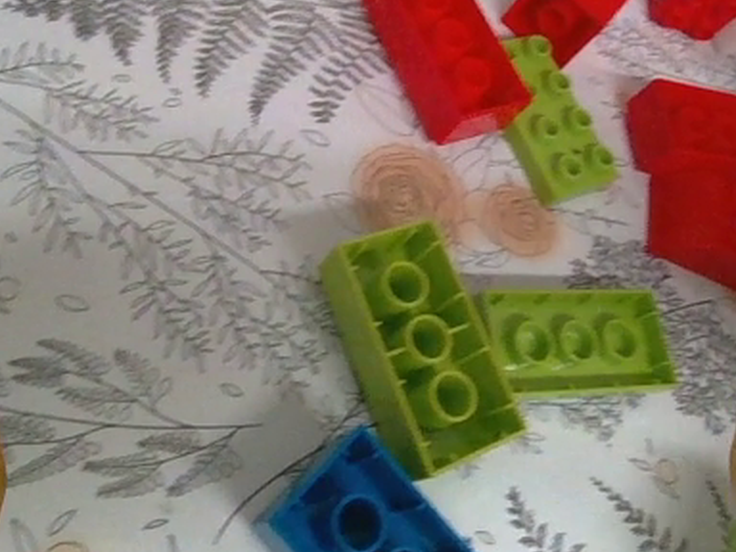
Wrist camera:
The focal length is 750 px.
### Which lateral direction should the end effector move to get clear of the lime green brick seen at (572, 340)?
Left.

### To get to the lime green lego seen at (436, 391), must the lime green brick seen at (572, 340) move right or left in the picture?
Left.

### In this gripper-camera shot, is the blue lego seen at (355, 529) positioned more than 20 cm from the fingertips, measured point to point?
No.

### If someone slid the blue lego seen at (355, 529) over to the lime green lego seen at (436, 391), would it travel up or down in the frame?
Up.

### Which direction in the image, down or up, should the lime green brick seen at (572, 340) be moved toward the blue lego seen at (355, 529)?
Down.

